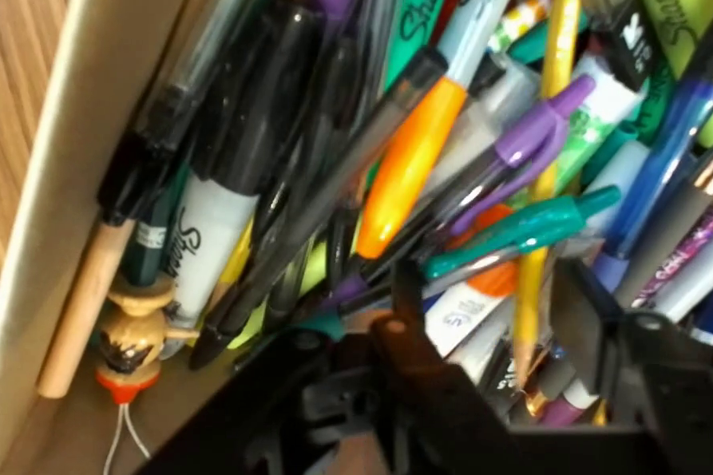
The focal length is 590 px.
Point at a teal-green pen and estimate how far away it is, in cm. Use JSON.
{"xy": [415, 29], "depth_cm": 14.1}
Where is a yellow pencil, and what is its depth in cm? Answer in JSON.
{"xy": [564, 17], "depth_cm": 14.7}
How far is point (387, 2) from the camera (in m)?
0.131
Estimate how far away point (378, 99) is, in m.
0.140
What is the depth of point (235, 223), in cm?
15.5
